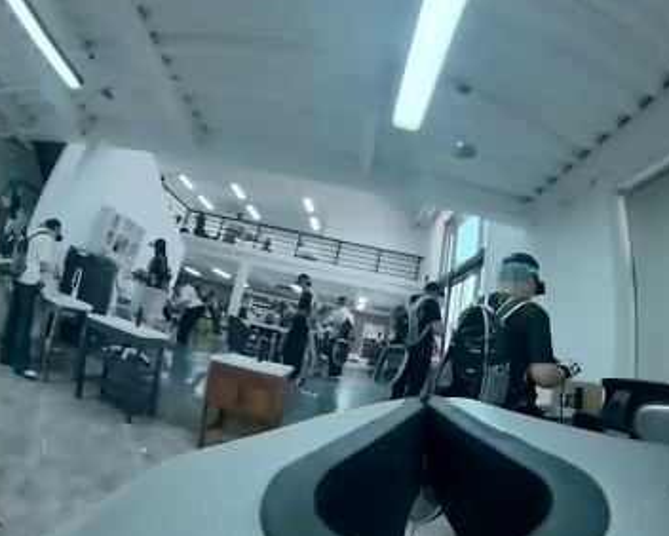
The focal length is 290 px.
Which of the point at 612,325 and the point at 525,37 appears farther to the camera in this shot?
the point at 612,325

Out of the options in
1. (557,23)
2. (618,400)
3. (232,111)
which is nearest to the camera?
(618,400)

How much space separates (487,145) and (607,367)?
2027 millimetres

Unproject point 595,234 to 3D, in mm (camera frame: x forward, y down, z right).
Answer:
(1670, -260, 2048)

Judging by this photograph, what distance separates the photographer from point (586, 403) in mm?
1396

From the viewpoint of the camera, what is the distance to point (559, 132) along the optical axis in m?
1.628

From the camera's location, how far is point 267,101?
2.281m

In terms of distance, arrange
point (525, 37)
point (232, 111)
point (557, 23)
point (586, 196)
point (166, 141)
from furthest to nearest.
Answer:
point (166, 141) → point (232, 111) → point (586, 196) → point (525, 37) → point (557, 23)

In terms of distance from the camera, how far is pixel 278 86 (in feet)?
6.838

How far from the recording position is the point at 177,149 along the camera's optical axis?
3.047 metres

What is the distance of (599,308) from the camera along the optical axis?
155.5 centimetres

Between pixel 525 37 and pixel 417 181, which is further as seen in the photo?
pixel 417 181

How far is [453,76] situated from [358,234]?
341.0cm

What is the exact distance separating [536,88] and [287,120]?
205.0 centimetres

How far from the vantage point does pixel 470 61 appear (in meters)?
1.407

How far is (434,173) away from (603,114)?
164.6 centimetres

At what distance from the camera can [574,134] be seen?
1575 millimetres

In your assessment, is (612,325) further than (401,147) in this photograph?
No

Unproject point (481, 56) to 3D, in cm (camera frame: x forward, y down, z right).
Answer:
(133.6, -131.2, 82.4)

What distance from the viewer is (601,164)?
1558 millimetres

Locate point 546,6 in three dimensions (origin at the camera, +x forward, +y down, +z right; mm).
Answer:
(881, -1381, 993)

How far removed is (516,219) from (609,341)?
162.7 cm

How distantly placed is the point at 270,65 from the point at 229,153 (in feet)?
4.207
